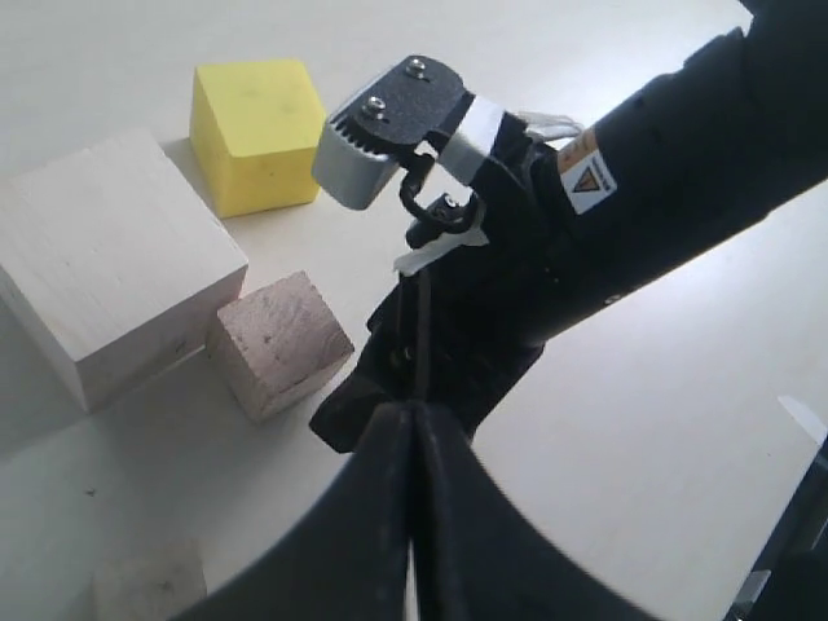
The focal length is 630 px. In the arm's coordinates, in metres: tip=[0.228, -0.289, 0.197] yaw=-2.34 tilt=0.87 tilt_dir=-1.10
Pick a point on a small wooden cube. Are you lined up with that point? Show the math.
Small wooden cube: pixel (277, 343)
Where the gripper would land, going straight down: (249, 535)
Gap right in the picture ≈ -0.004 m
Gap up in the picture ≈ 0.079 m
Picture right, in the arm's axes = (cos(yaw), sin(yaw)) = (cos(-2.34), sin(-2.34)) = (-0.696, -0.718)
Picture up, in the arm's axes = (-sin(yaw), cos(yaw)) = (0.718, -0.696)
Move = gap right × picture right + gap up × picture up = -0.004 × (-0.696, -0.718) + 0.079 × (0.718, -0.696) = (0.060, -0.052) m
Target = tip + move = (0.228, -0.289) + (0.060, -0.052) = (0.288, -0.341) m
Distance to move = √(0.060² + (-0.052)²) = 0.079 m
Lined up (within 0.02 m)? 0.079 ≥ 0.02, so no
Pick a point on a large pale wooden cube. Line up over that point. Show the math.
Large pale wooden cube: pixel (119, 264)
Where the gripper would land, going straight down: (249, 535)
Gap right in the picture ≈ -0.073 m
Gap up in the picture ≈ 0.094 m
Picture right, in the arm's axes = (cos(yaw), sin(yaw)) = (cos(-2.34), sin(-2.34)) = (-0.696, -0.718)
Picture up, in the arm's axes = (-sin(yaw), cos(yaw)) = (0.718, -0.696)
Move = gap right × picture right + gap up × picture up = -0.073 × (-0.696, -0.718) + 0.094 × (0.718, -0.696) = (0.118, -0.013) m
Target = tip + move = (0.228, -0.289) + (0.118, -0.013) = (0.346, -0.302) m
Distance to move = √(0.118² + (-0.013)²) = 0.119 m
Lined up to begin with (within 0.02 m)? 0.119 ≥ 0.02, so no
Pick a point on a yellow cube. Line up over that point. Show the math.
Yellow cube: pixel (256, 119)
Where the gripper would land, going straight down: (249, 535)
Gap right in the picture ≈ -0.026 m
Gap up in the picture ≈ 0.200 m
Picture right, in the arm's axes = (cos(yaw), sin(yaw)) = (cos(-2.34), sin(-2.34)) = (-0.696, -0.718)
Picture up, in the arm's axes = (-sin(yaw), cos(yaw)) = (0.718, -0.696)
Move = gap right × picture right + gap up × picture up = -0.026 × (-0.696, -0.718) + 0.200 × (0.718, -0.696) = (0.162, -0.121) m
Target = tip + move = (0.228, -0.289) + (0.162, -0.121) = (0.390, -0.410) m
Distance to move = √(0.162² + (-0.121)²) = 0.202 m
Lined up to begin with (within 0.02 m)? 0.202 ≥ 0.02, so no
